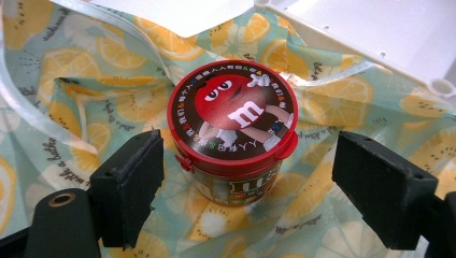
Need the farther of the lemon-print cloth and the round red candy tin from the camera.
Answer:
The lemon-print cloth
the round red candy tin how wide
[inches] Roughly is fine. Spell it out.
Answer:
Two inches
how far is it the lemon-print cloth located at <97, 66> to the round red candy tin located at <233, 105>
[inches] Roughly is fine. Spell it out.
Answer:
Six inches
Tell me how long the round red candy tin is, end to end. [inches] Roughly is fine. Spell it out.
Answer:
Three inches
